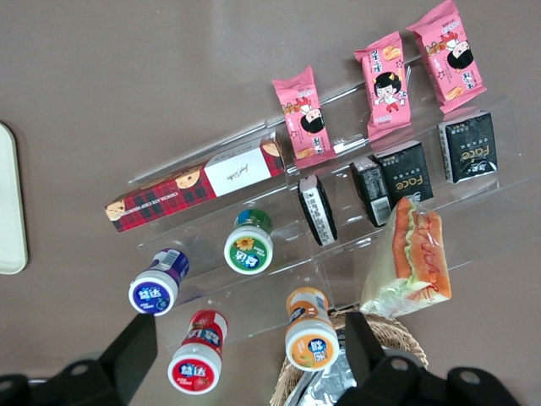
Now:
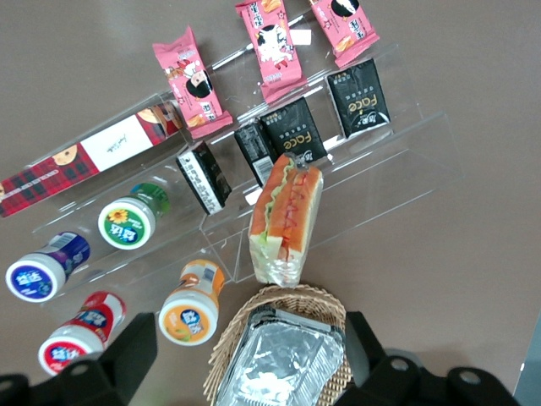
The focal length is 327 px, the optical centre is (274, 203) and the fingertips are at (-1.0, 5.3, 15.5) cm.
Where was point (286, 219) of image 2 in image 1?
[426, 263]
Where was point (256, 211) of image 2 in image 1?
[396, 253]
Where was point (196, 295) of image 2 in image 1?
[323, 325]
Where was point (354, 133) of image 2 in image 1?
[462, 179]
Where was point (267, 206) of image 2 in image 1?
[406, 250]
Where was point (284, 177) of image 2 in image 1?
[411, 220]
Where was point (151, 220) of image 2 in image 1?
[272, 248]
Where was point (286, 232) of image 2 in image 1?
[431, 277]
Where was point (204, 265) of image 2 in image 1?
[314, 293]
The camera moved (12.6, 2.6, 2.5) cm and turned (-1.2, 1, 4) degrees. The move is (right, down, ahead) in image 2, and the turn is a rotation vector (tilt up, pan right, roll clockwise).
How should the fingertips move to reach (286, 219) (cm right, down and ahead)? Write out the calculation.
Same point in image 1: (426, 263)
Lens distortion: small
Without the rotation = (426, 263) rotated by (1.2, -1, -4) degrees = (422, 245)
Disparity in x = 422 - 286 = 136 px
Pixels from centre = 422 - 274 = 148 px
Depth = (focal length · move right - pixels from centre · move ahead) / disparity = (327 · 12.6 - 148 · 2.5) / 136 = (4120.2 - 370) / 136 = 3750.2 / 136 = 27.6 cm
Right of the camera = (x - centre x) · depth / focal length = (286 - 274) · 27.6 / 327 = 1.0 cm
Down from the camera = (y - centre y) · depth / focal length = (219 - 203) · 27.6 / 327 = 1.4 cm
Offset = (right, down, depth) - fingertips = (1.0, 1.4, 27.6) - (-1.0, 5.3, 15.5) = (2.0, -3.9, 12.1) cm
Would closing now pinch that exact spot? no
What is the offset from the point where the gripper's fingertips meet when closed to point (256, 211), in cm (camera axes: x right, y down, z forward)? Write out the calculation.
Same point in image 1: (396, 253)
Lens distortion: small
Without the rotation = (396, 253) rotated by (1.2, -1, -4) degrees = (392, 237)
Disparity in x = 392 - 256 = 136 px
Pixels from centre = 392 - 274 = 118 px
Depth = (focal length · move right - pixels from centre · move ahead) / disparity = (327 · 12.6 - 118 · 2.5) / 136 = (4120.2 - 295) / 136 = 3825.2 / 136 = 28.1 cm
Right of the camera = (x - centre x) · depth / focal length = (256 - 274) · 28.1 / 327 = -1.5 cm
Down from the camera = (y - centre y) · depth / focal length = (211 - 203) · 28.1 / 327 = 0.7 cm
Offset = (right, down, depth) - fingertips = (-1.5, 0.7, 28.1) - (-1.0, 5.3, 15.5) = (-0.5, -4.6, 12.6) cm
Would closing now pinch that exact spot? no
